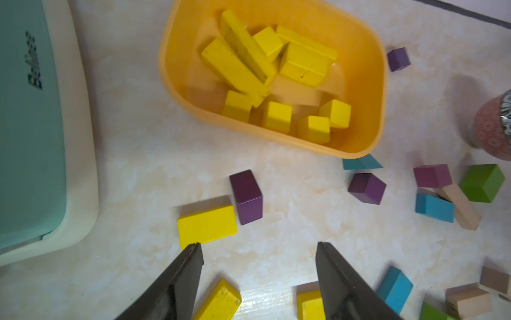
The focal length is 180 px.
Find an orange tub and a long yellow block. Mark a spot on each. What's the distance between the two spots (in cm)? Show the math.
Orange tub: at (355, 82), depth: about 25.6 cm
Long yellow block: at (203, 227), depth: about 19.2 cm
Offset in the image plane: about 26.1 cm
Depth offset = 25.6 - 19.2 = 6.4 cm
Total distance = sqrt(offset in the image plane^2 + depth offset^2) = sqrt(26.1^2 + 6.4^2) = 26.9 cm
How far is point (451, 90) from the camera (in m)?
0.348
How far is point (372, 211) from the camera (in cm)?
26.6
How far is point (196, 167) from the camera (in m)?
0.212
